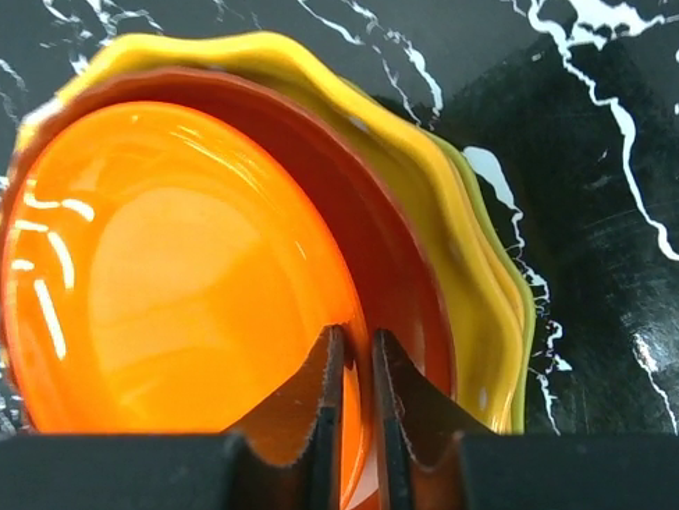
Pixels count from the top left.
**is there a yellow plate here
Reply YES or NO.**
YES

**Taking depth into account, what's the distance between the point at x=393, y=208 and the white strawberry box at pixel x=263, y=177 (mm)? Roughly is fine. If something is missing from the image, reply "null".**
null

